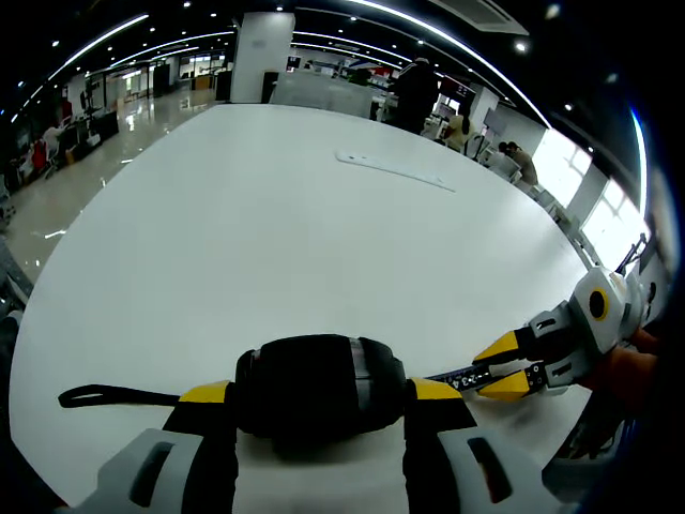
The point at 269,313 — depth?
~176 millimeters.
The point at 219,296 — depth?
~176 millimeters.
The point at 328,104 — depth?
~831 millimeters.
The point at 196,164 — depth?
~306 millimeters.
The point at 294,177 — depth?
~314 millimeters.
